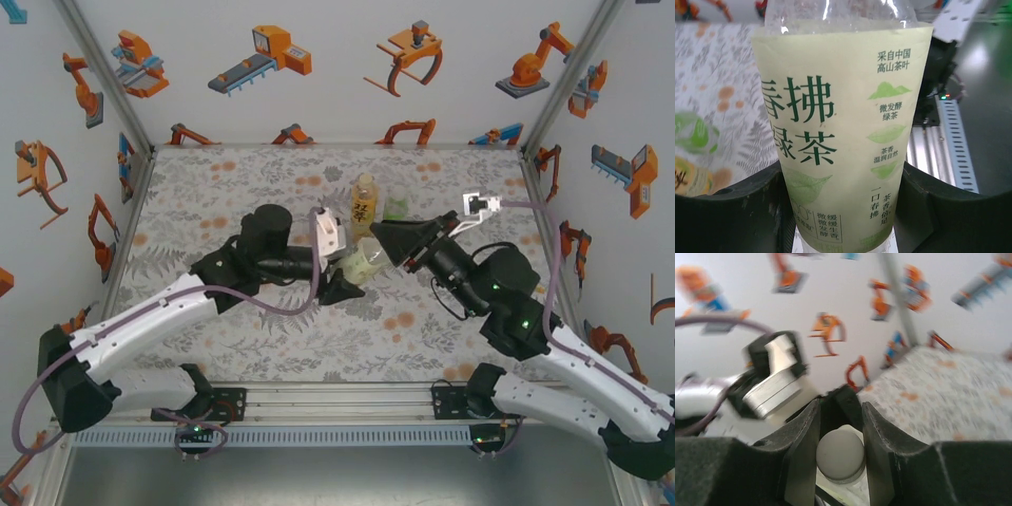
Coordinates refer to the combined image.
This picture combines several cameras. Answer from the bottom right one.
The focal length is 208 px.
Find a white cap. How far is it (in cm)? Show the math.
Location: (840, 456)
Edge pixels: (838, 429), (841, 479)
Apparent span = √((841 - 838)² + (479 - 429)²) = 50 px
Real span ≈ 2.8 cm
Distance = focal length × real span / apparent span = 208 × 2.8 / 50 = 11.6 cm
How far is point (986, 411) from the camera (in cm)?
55.9
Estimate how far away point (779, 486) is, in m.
0.062
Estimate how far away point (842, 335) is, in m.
0.866
